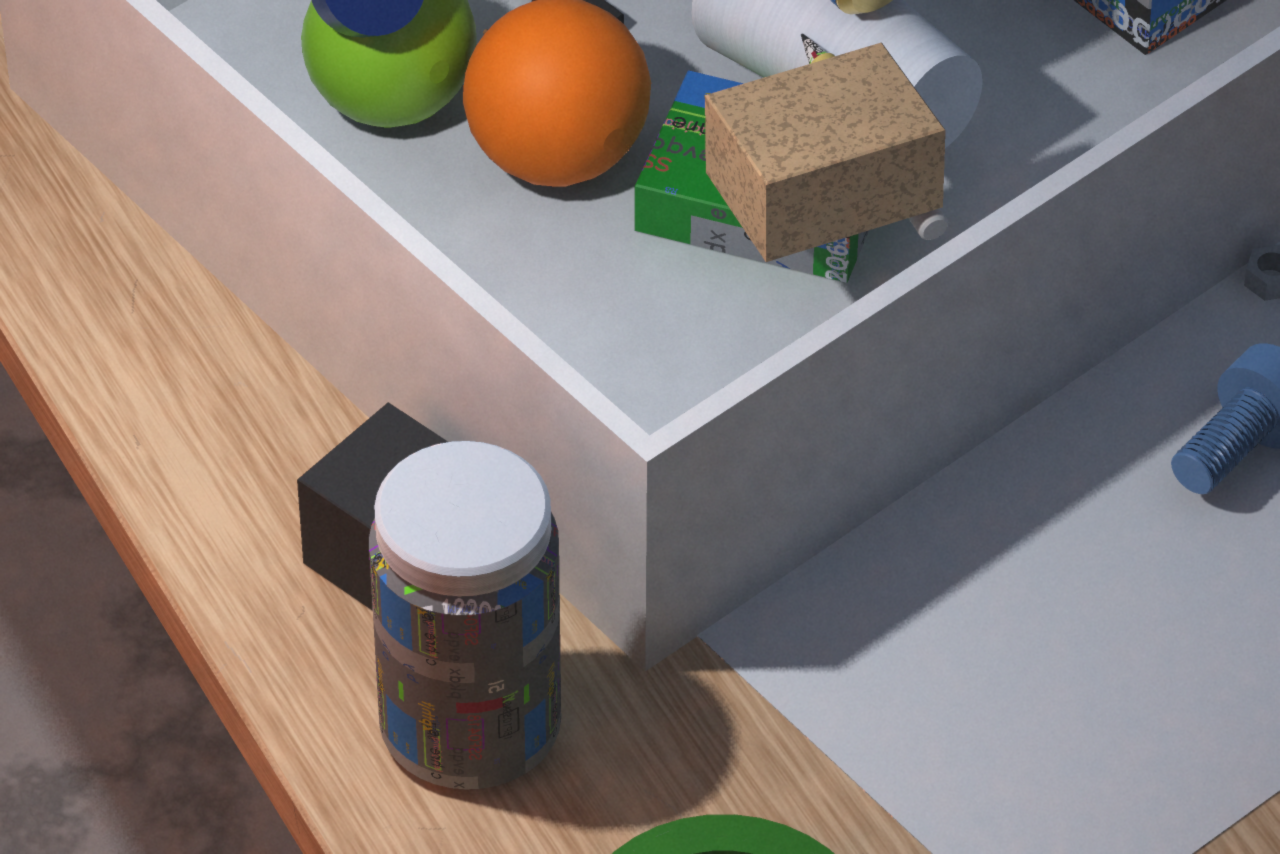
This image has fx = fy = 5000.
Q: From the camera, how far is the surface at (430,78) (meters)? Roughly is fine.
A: around 2.0 meters
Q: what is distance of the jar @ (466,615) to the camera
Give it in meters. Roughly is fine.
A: around 1.7 meters
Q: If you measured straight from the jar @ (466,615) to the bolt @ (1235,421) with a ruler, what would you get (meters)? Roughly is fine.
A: around 0.3 meters
